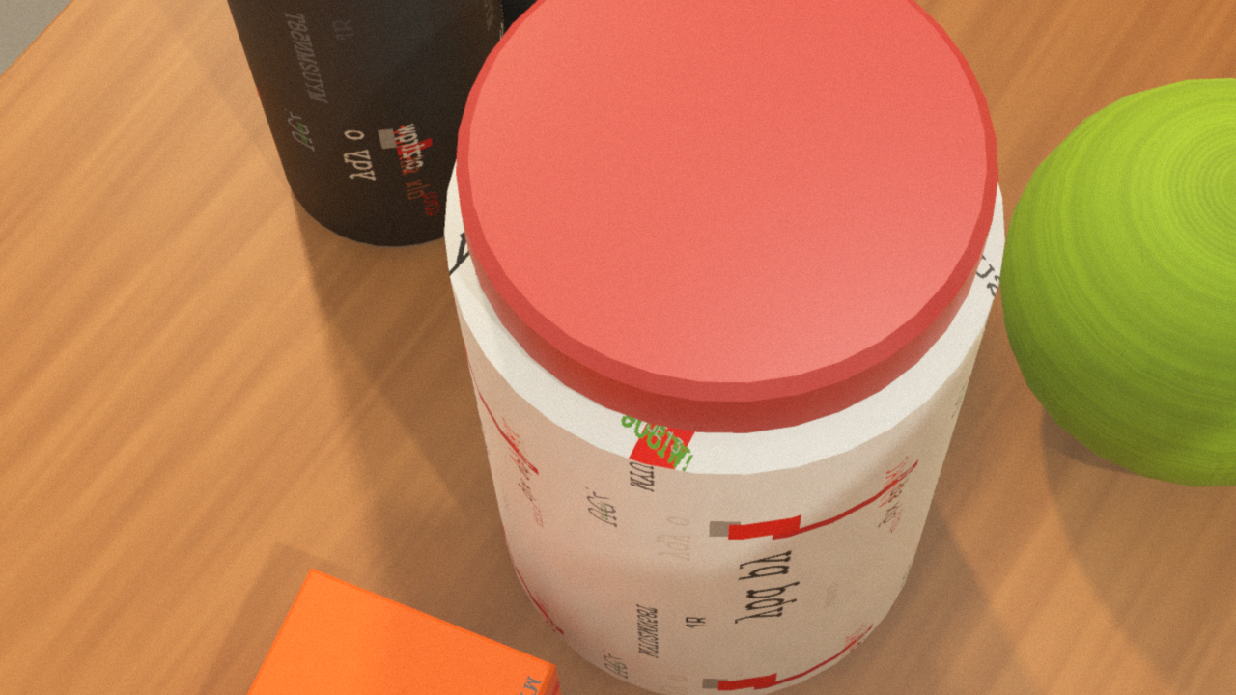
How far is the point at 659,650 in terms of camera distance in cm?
37.9

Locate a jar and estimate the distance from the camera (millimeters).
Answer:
[720, 319], 286 millimeters

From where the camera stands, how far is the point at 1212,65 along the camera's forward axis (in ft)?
1.546

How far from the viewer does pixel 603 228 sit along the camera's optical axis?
0.293 meters

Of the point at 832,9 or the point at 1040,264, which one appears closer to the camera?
the point at 832,9

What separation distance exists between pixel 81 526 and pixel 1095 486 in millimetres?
211

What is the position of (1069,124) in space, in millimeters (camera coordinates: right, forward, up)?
(102, 465, 51)

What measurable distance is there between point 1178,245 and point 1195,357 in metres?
0.020

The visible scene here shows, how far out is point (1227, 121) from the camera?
1.249 ft

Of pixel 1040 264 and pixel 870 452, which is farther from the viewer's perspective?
pixel 1040 264

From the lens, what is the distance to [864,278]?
0.289m

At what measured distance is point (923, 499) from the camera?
0.359 meters

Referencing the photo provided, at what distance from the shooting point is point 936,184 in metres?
0.295

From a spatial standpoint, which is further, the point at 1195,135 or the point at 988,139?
the point at 1195,135

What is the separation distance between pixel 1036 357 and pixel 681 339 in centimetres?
13.1

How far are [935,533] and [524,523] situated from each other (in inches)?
3.99

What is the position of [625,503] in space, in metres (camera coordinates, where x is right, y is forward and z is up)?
(0.001, 0.316, -0.024)

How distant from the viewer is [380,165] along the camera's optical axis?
41.9cm
